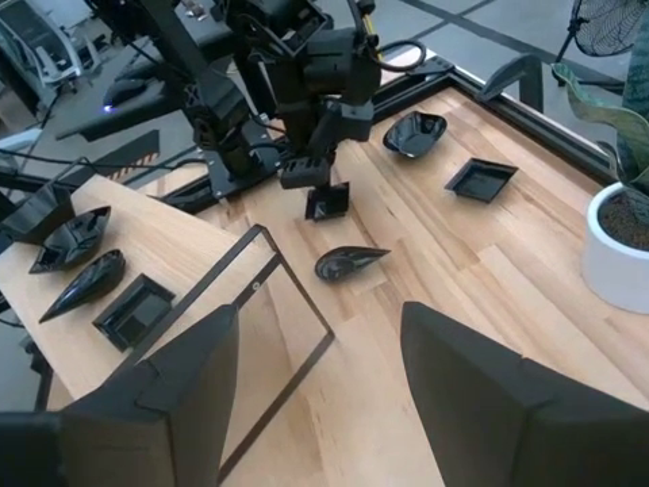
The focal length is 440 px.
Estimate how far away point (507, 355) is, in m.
0.076
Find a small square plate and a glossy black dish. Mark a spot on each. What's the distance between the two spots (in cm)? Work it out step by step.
Small square plate: pixel (482, 177), depth ≈ 53.8 cm
Glossy black dish: pixel (73, 242), depth ≈ 48.3 cm
Difference in the image plane ≈ 48.4 cm
Depth difference = 53.8 - 48.3 = 5.5 cm
Total distance = √(difference in the image plane² + depth difference²) = √(48.4² + 5.5²) = 48.7 cm
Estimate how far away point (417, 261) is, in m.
0.499
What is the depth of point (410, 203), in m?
0.565
